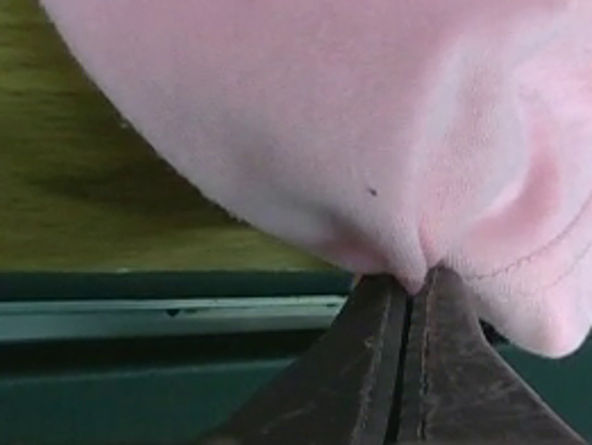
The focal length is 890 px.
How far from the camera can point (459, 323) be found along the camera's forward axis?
0.114 meters

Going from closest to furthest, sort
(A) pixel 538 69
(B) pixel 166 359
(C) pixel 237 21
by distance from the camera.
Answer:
1. (C) pixel 237 21
2. (A) pixel 538 69
3. (B) pixel 166 359

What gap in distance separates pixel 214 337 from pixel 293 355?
0.056 feet

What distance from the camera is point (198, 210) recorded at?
0.155 meters

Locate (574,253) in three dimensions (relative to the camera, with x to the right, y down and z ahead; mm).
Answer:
(54, 6, 165)

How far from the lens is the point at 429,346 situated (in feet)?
0.349

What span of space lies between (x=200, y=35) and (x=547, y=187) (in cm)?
7.0

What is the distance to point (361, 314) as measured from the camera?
0.121 m

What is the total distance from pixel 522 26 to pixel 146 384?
0.314 ft

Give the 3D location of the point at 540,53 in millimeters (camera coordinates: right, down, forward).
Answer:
(42, -29, 149)

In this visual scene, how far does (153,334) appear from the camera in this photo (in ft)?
0.569

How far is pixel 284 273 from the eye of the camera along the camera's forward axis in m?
0.170

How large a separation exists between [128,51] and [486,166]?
2.36 inches

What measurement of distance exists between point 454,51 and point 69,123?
0.059 meters

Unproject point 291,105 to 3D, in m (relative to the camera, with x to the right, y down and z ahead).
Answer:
(0.000, -0.017, 0.132)

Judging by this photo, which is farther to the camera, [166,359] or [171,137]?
[166,359]

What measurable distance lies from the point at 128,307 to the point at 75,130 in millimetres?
40

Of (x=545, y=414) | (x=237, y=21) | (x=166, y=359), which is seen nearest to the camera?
(x=545, y=414)

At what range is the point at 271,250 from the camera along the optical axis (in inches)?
6.52

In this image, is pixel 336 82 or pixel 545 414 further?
pixel 336 82

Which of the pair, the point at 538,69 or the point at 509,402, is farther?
the point at 538,69

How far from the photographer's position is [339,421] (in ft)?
0.282

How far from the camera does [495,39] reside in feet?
0.456
